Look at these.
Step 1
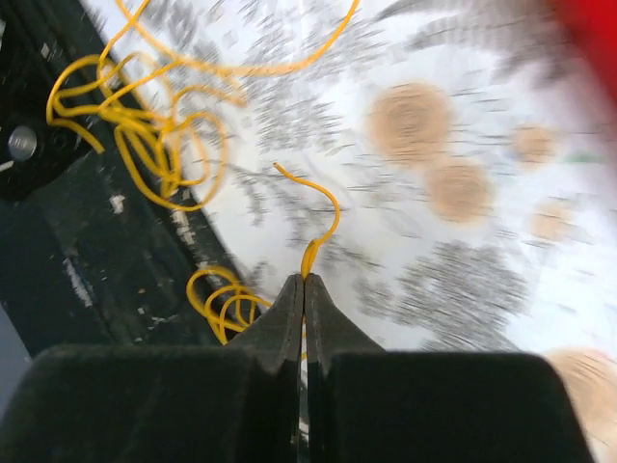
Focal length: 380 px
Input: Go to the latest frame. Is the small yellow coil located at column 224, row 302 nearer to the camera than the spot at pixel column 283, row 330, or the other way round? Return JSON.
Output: {"value": "spot at pixel column 283, row 330"}
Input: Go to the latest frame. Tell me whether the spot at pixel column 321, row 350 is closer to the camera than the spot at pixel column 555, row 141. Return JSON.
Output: {"value": true}
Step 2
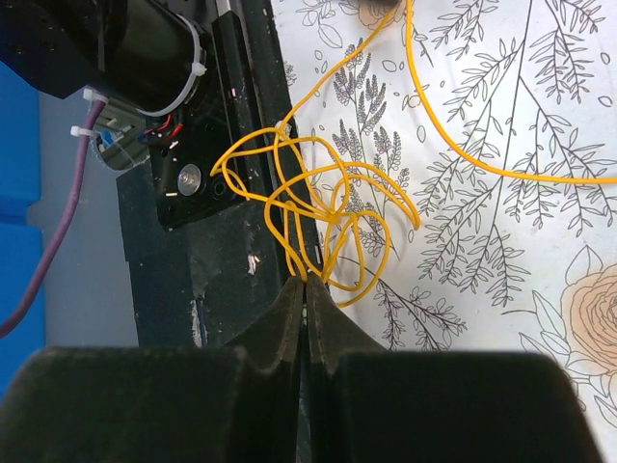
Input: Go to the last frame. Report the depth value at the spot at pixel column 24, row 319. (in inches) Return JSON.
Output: {"value_in": 12}
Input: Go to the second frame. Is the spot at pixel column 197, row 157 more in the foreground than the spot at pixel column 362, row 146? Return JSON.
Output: {"value": false}
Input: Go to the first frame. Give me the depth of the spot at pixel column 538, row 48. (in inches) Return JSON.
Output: {"value_in": 7}
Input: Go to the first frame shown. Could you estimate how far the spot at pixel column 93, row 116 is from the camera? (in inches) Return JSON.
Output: {"value_in": 9}
